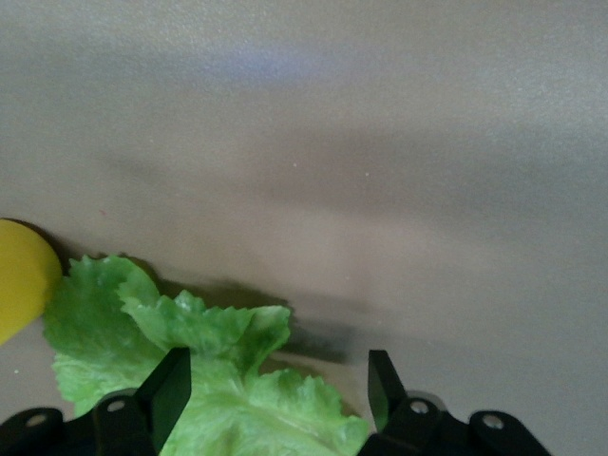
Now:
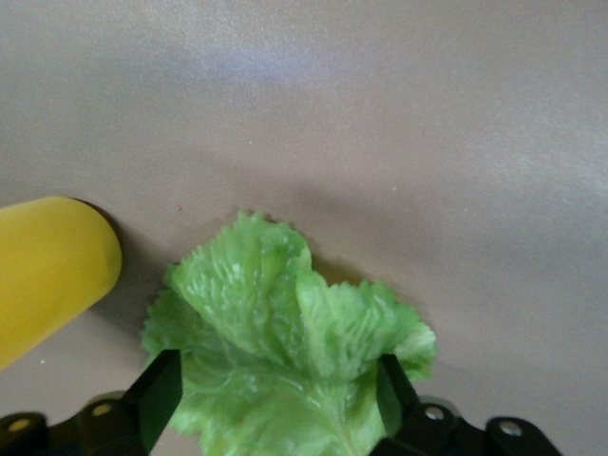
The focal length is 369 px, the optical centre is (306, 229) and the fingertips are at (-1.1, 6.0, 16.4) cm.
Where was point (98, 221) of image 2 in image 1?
[27, 237]
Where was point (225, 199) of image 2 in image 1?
[143, 199]
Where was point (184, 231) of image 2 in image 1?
[112, 231]
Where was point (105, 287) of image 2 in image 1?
[46, 294]
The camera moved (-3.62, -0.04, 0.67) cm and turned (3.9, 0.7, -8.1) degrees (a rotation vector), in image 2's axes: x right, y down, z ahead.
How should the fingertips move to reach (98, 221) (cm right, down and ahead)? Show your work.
In image 1: (27, 237)
Lens distortion: small
Without the rotation = (27, 237) rotated by (-3.9, -0.7, 8.1) degrees = (20, 222)
Disparity in x = 20 − 98 = -78 px
Pixels from centre = 20 − 306 = -286 px
Depth = (focal length × move right − pixels from centre × move ahead) ÷ disparity = (369 × (-3.62) − (-286) × 0.67) ÷ (-78) = (-1335.78 − (-191.62)) ÷ (-78) = -1144.16 ÷ (-78) = 14.7 cm
Right of the camera = (x − centre x) × depth ÷ focal length = (98 − 306) × 14.7 ÷ 369 = -8.3 cm
Down from the camera = (y − centre y) × depth ÷ focal length = (221 − 229) × 14.7 ÷ 369 = -0.3 cm
Offset = (right, down, depth) − fingertips = (-8.3, -0.3, 14.7) − (-1.1, 6.0, 16.4) = (-7.2, -6.3, -1.7) cm
Between the fingers? no
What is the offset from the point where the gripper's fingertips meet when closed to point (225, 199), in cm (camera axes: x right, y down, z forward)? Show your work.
In image 1: (143, 199)
Lens distortion: small
Without the rotation = (143, 199) rotated by (-3.9, -0.7, 8.1) degrees = (143, 201)
Disparity in x = 143 − 225 = -82 px
Pixels from centre = 143 − 306 = -163 px
Depth = (focal length × move right − pixels from centre × move ahead) ÷ disparity = (369 × (-3.62) − (-163) × 0.67) ÷ (-82) = (-1335.78 − (-109.21)) ÷ (-82) = -1226.57 ÷ (-82) = 15.0 cm
Right of the camera = (x − centre x) × depth ÷ focal length = (225 − 306) × 15.0 ÷ 369 = -3.3 cm
Down from the camera = (y − centre y) × depth ÷ focal length = (199 − 229) × 15.0 ÷ 369 = -1.2 cm
Offset = (right, down, depth) − fingertips = (-3.3, -1.2, 15.0) − (-1.1, 6.0, 16.4) = (-2.2, -7.2, -1.4) cm
Between the fingers? no
